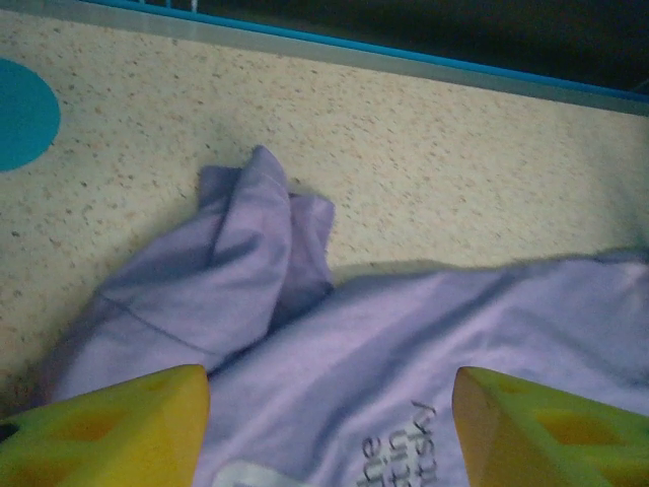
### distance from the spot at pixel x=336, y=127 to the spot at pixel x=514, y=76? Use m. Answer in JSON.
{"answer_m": 0.225}

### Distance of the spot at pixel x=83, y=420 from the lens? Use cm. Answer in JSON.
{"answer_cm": 7.0}

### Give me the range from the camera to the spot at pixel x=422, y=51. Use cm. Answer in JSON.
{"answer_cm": 37.2}

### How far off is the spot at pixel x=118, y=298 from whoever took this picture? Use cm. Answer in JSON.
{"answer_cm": 20.3}

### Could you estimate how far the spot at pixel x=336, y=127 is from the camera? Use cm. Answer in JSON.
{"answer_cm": 30.6}

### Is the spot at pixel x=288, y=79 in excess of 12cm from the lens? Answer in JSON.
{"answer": true}

